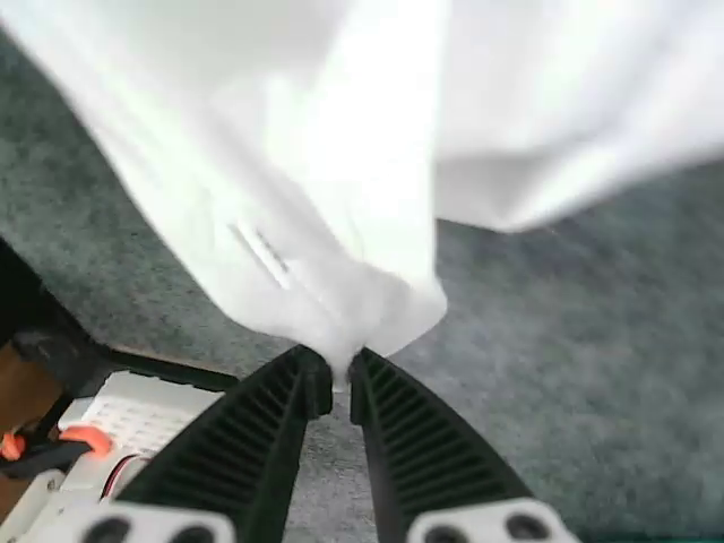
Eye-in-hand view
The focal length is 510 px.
- point [324, 190] distance from lens: 14.8 centimeters
- depth to point [561, 384]: 20.1 centimeters
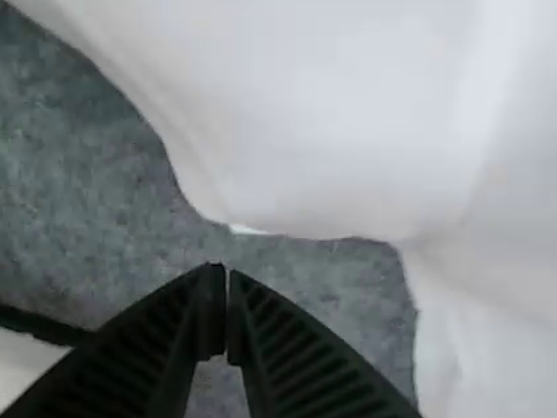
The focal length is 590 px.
- point [283, 365] distance from lens: 10.2 centimeters
- depth to point [516, 187]: 13.3 centimeters
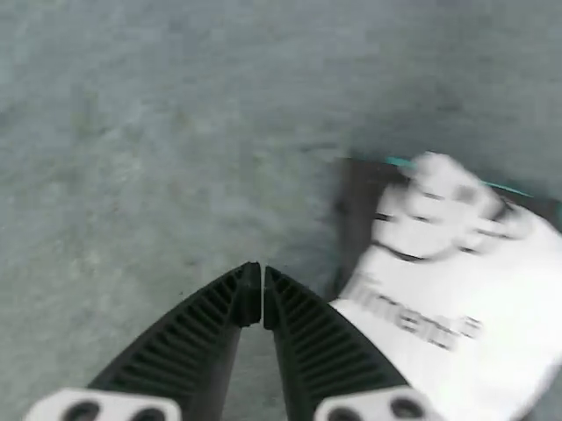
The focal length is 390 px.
- point [262, 210] distance from lens: 27.6 centimeters
- depth to point [240, 197]: 27.3 centimeters
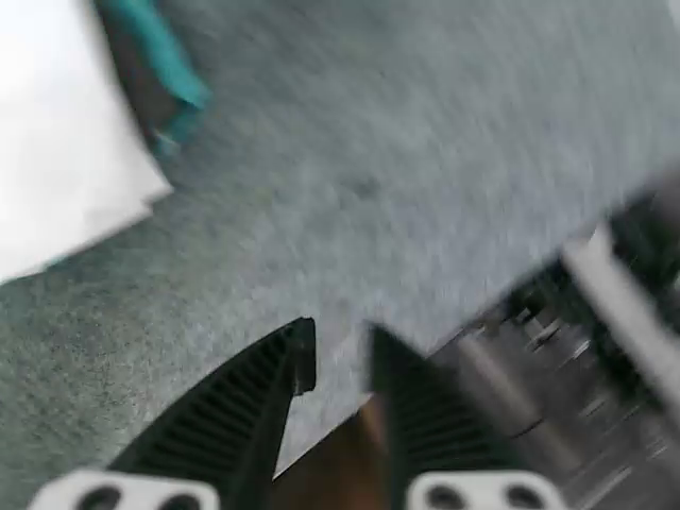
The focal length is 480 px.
- point [102, 23] distance from lens: 17.4 centimeters
- depth to point [600, 431]: 105.1 centimeters
